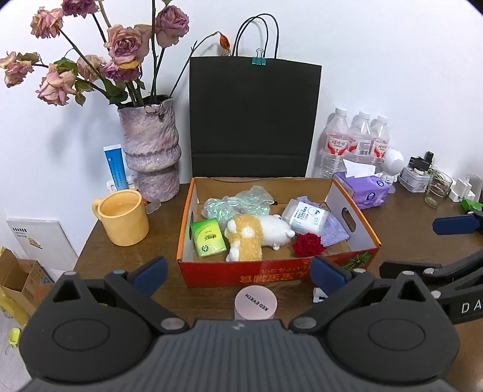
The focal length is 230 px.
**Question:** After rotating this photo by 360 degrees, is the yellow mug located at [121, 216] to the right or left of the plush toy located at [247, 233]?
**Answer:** left

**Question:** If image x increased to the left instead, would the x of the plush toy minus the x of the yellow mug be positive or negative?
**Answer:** negative

